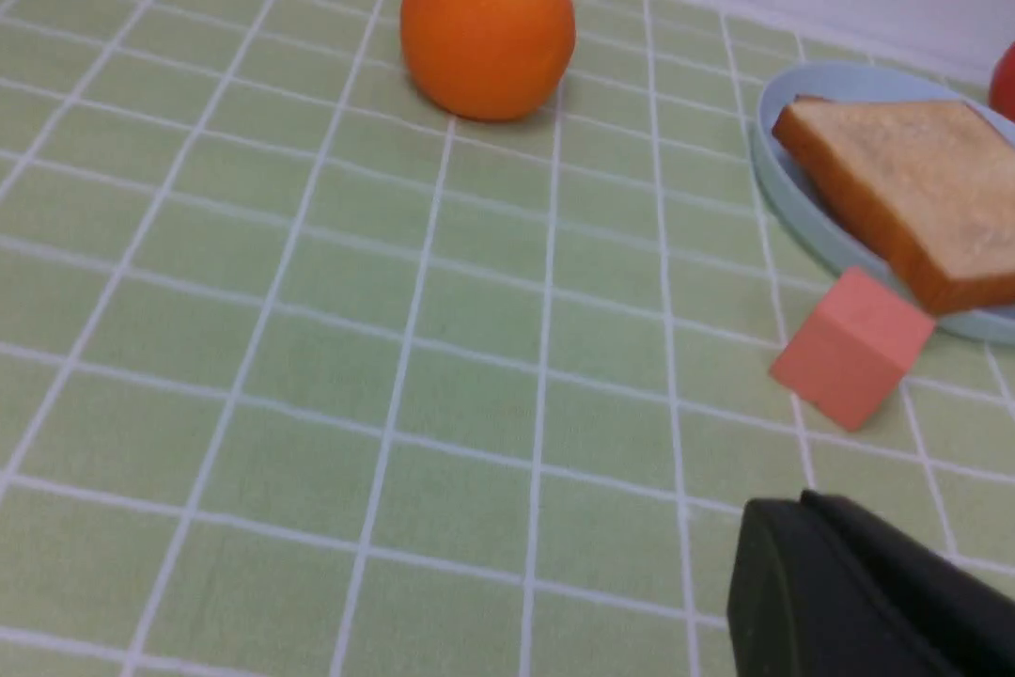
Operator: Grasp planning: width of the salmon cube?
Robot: Around 3.5cm.
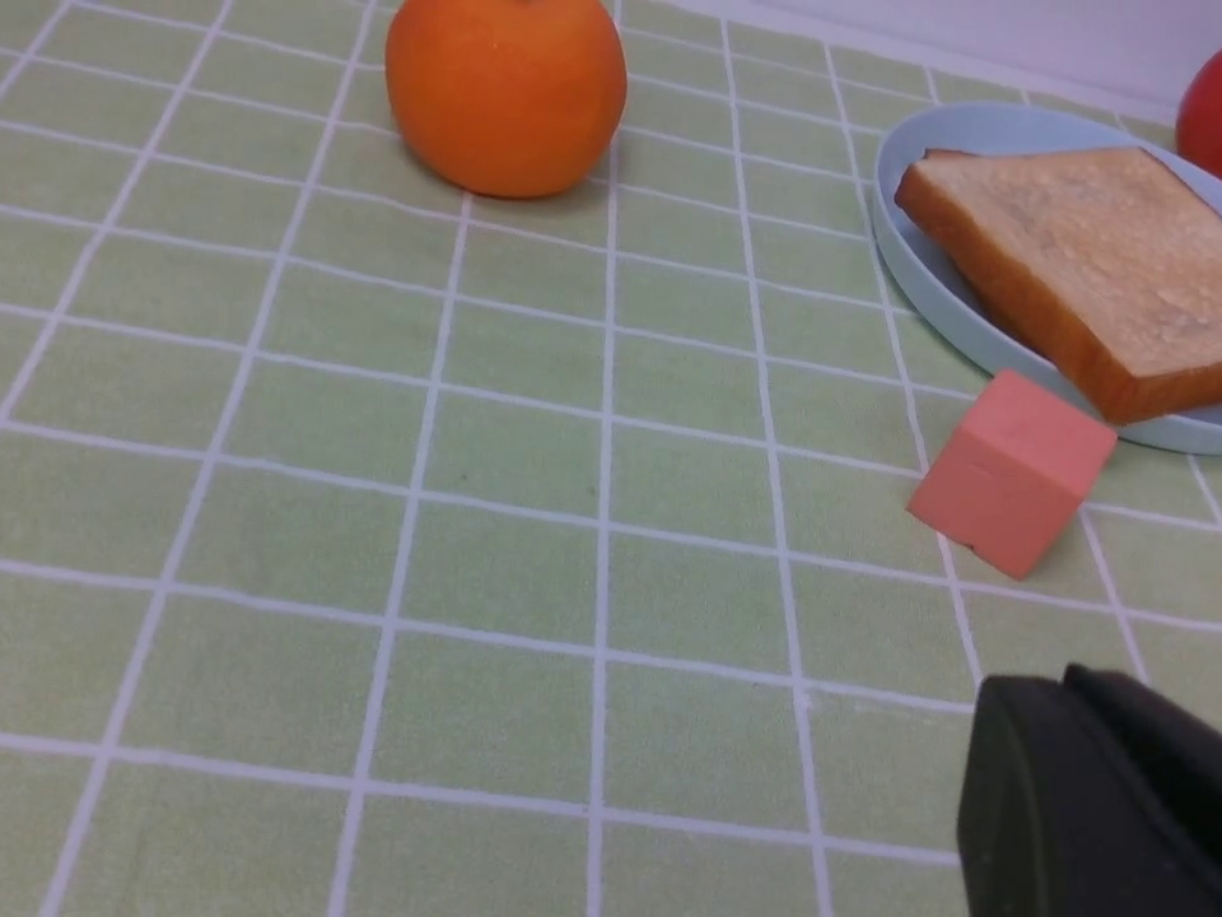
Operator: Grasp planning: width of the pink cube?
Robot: Around 3.6cm.
